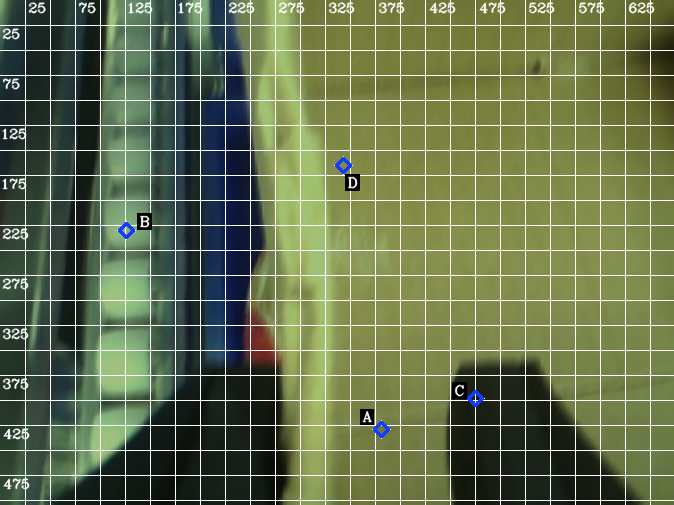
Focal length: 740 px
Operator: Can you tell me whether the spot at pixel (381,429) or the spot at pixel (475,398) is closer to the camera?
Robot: spot at pixel (475,398)
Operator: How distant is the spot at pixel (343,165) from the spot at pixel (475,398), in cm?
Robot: 24.3
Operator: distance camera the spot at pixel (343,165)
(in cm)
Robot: 33.5
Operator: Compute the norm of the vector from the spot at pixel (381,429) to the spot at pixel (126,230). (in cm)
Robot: 16.8
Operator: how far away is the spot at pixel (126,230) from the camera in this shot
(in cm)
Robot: 37.6
